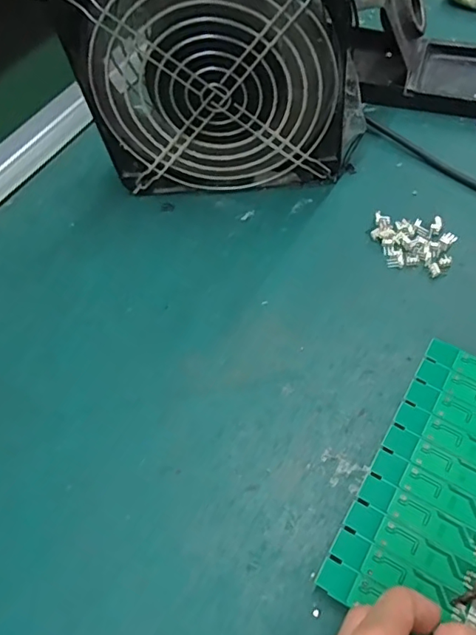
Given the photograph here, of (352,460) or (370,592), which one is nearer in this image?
(370,592)

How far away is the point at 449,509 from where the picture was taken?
0.22 metres

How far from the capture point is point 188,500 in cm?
25.2

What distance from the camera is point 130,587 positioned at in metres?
0.23

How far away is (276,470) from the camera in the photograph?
0.26m

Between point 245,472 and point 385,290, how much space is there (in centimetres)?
13.7

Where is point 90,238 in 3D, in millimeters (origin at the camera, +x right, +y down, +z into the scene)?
(-96, -52, 355)

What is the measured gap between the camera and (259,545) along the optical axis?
237mm

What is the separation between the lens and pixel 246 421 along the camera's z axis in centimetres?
27.0

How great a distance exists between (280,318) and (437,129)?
20.0cm

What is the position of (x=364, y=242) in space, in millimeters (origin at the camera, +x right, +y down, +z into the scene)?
(82, -49, 327)

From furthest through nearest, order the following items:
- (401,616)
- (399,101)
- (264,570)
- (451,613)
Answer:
(399,101) > (264,570) > (451,613) > (401,616)

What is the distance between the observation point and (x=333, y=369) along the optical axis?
0.922 feet

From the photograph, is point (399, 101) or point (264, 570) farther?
point (399, 101)

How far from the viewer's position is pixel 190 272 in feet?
1.08

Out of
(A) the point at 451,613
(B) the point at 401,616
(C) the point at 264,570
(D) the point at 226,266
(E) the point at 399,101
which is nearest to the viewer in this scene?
(B) the point at 401,616

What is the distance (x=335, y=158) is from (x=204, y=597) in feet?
0.89

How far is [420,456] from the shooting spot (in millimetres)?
237

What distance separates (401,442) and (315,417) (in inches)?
1.85

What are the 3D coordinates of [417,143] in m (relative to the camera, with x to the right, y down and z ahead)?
(0.131, -0.126, 0.364)

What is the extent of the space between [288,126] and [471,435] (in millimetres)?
209

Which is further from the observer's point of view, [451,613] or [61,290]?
[61,290]

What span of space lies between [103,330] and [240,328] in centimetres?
8.1
